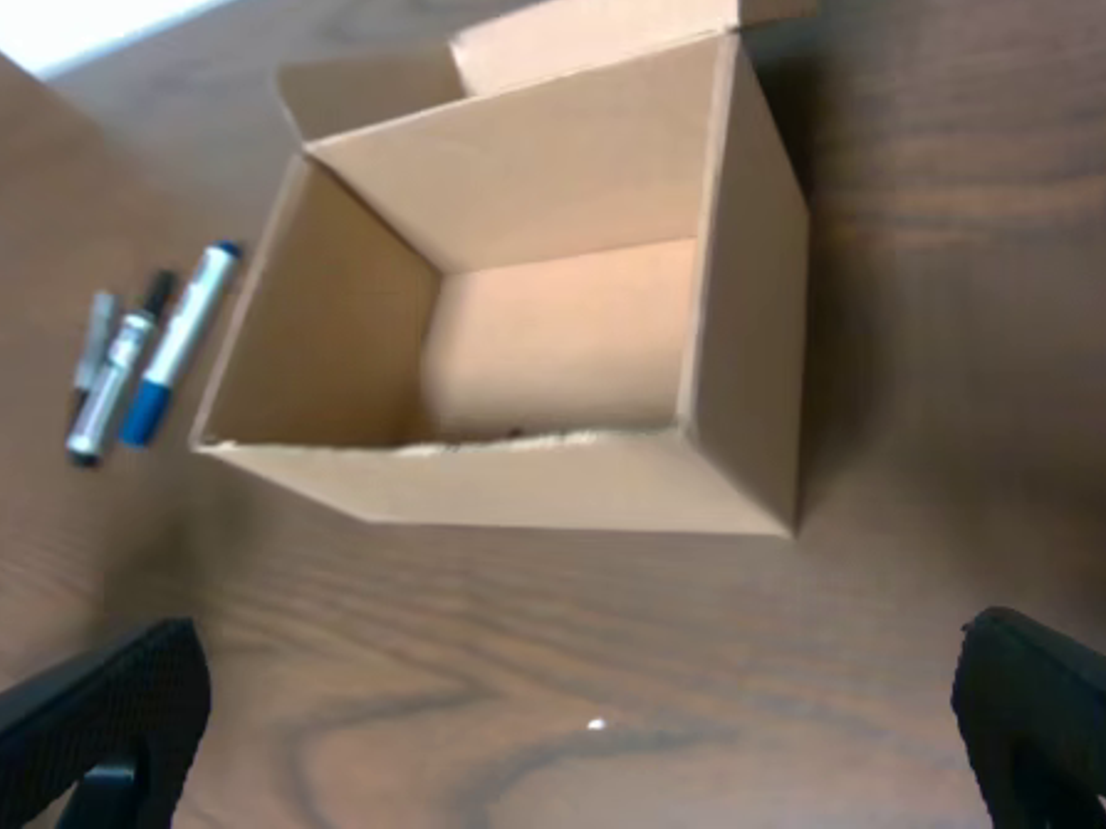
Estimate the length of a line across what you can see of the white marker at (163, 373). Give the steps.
Real size ~ 13.3 cm
Edges: (131, 443), (225, 244)
Apparent size = sqrt((225 - 131)**2 + (443 - 244)**2) = 220 px
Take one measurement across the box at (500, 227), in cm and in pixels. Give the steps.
Real size ~ 20.8 cm
Edges: (270, 220), (804, 237)
Apparent size = sqrt((804 - 270)**2 + (237 - 220)**2) = 534 px
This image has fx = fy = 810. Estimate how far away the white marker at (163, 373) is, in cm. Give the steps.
Depth = focal length * real size / apparent size = 810 * 13.3 / 220 = 49.0 cm
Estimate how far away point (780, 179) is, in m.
0.280
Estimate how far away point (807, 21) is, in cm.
36.8
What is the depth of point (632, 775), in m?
0.261
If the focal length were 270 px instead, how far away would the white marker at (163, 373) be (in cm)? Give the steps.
Depth = focal length * real size / apparent size = 270 * 13.3 / 220 = 16.3 cm
